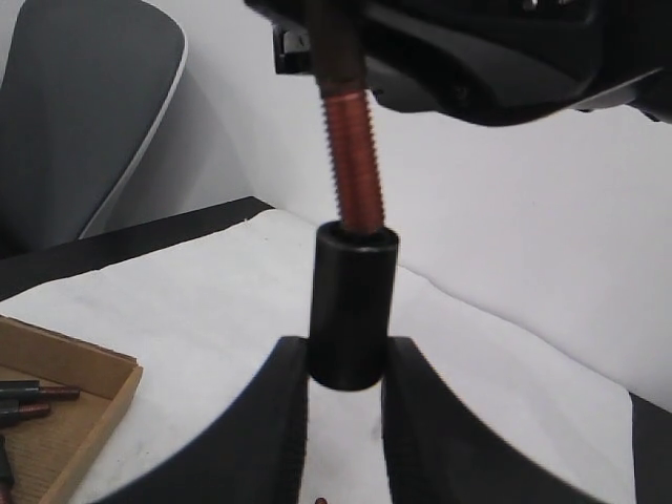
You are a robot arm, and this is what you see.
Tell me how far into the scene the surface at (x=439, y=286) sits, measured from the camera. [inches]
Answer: ~31 inches
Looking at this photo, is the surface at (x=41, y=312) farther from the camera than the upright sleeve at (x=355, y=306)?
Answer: yes
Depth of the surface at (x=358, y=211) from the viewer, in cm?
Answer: ~10 centimetres
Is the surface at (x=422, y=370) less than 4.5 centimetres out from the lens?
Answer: no
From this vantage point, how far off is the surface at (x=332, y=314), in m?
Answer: ~0.10 metres
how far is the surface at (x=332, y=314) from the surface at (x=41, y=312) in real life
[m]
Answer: ~0.47 metres
